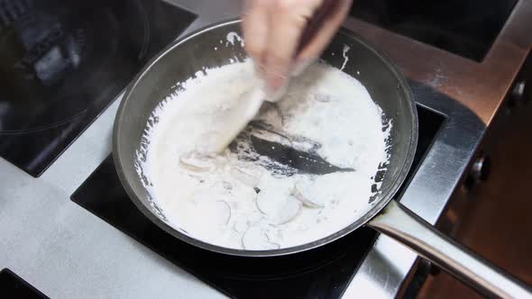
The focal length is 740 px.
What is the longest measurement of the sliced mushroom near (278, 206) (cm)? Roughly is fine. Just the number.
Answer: 4
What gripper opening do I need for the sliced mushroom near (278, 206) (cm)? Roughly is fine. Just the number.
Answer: 3
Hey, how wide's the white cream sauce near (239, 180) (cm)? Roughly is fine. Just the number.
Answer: 24
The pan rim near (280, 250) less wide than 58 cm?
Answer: Yes
